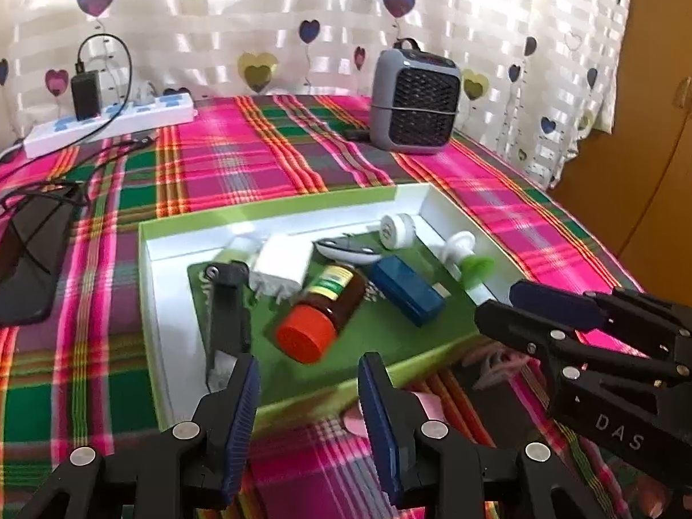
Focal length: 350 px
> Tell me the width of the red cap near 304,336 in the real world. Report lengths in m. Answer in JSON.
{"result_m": 0.026}
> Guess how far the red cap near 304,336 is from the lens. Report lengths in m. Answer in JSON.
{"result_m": 0.169}
